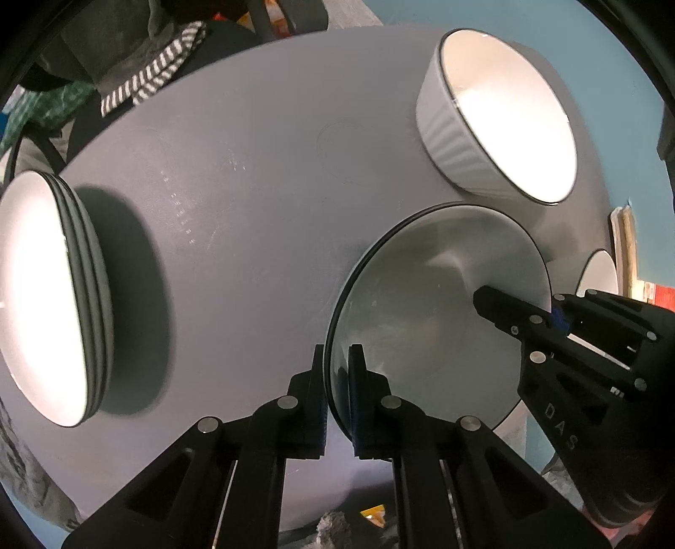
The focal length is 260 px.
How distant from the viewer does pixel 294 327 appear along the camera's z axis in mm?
134

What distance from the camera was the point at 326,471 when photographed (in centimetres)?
14.8

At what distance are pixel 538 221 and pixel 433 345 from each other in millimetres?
132

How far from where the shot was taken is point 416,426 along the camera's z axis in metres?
0.062

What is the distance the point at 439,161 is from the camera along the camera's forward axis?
127mm

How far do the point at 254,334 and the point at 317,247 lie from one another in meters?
0.057

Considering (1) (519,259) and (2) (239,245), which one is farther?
(2) (239,245)

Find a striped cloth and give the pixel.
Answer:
[155,72]

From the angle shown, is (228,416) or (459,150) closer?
(459,150)

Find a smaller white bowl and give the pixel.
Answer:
(599, 275)

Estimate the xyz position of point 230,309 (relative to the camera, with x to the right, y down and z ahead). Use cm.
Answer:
(-5.6, 1.4, 12.9)

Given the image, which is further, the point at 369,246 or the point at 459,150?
the point at 369,246

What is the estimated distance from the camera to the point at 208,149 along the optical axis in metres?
0.117

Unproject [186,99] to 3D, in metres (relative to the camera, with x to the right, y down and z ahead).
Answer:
(-0.092, -0.113, 0.110)

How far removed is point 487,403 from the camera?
0.112 metres

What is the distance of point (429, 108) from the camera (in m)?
0.100

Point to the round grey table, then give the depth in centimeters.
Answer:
(253, 190), 12.4 centimeters

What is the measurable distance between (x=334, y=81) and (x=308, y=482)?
268mm

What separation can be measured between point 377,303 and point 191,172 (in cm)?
12.3

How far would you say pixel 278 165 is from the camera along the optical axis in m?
0.124

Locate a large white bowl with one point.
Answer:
(506, 113)
